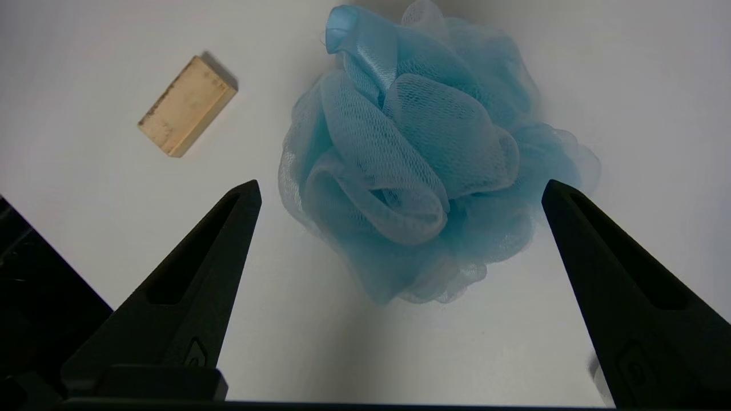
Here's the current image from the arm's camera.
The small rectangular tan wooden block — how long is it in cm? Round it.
Approx. 7 cm.
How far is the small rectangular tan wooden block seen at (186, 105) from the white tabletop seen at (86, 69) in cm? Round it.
Approx. 8 cm.
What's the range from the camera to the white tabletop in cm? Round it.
Approx. 25 cm.
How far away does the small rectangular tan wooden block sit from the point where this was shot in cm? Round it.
Approx. 24 cm.
